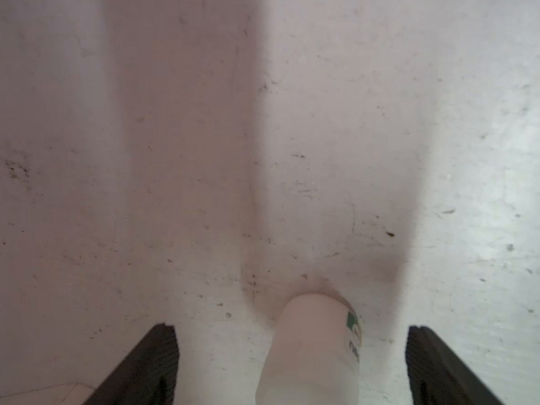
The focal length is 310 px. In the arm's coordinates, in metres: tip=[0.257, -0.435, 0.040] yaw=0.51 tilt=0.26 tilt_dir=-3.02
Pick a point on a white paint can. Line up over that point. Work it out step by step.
White paint can: pixel (309, 376)
Spot straight below the gripper: (302, 337)
Error right in the picture: about 0.004 m
Error up in the picture: about -0.005 m
Picture right, in the arm's axes = (cos(yaw), sin(yaw)) = (cos(0.51), sin(0.51)) = (0.873, 0.488)
Picture up, in the arm's axes = (-sin(yaw), cos(yaw)) = (-0.488, 0.873)
Move = error right * picture right + error up * picture up = 0.004 * (0.873, 0.488) + (-0.005) * (-0.488, 0.873) = (0.006, -0.002) m
Target = tip + move = (0.257, -0.435) + (0.006, -0.002) = (0.263, -0.437) m
Distance to move = sqrt(0.006^2 + (-0.002)^2) = 0.006 m
Lined up before moving (within 0.02 m)? 0.006 < 0.02, so yes
